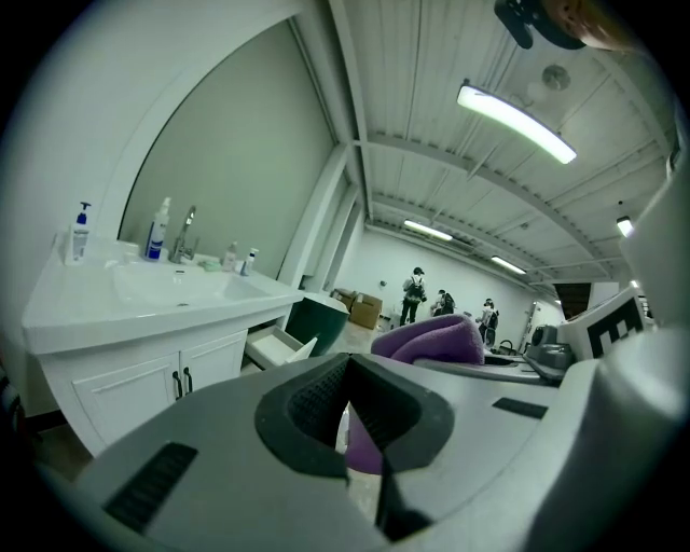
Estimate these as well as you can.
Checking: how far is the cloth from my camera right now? I'd say 0.13 m.
